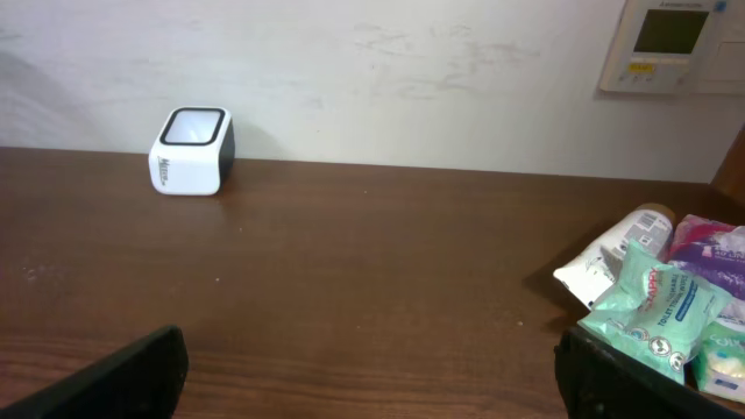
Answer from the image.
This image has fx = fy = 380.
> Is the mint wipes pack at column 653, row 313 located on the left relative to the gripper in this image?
no
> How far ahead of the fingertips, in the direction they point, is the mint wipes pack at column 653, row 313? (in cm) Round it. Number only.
16
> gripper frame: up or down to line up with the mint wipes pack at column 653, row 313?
down
